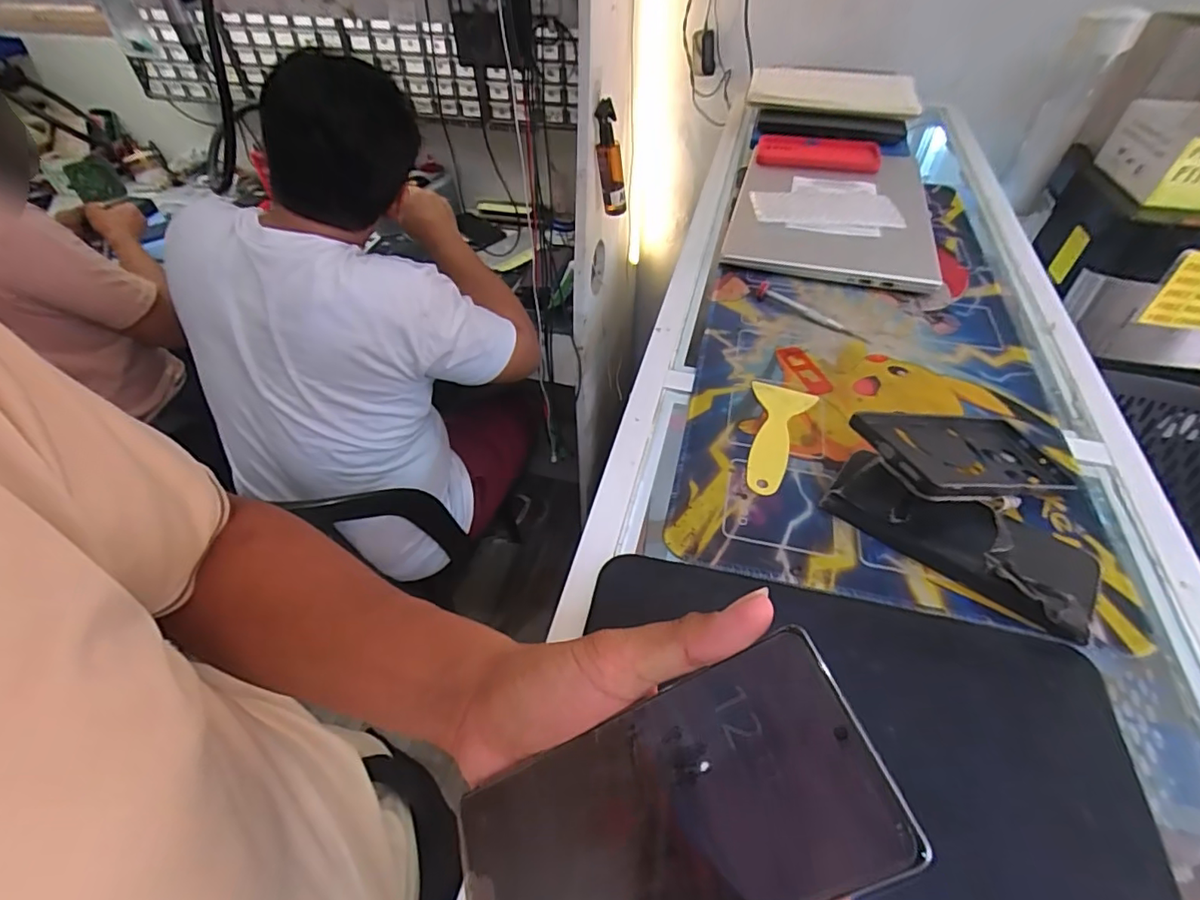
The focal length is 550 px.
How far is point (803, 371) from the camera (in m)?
0.503
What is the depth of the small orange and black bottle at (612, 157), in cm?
90.0
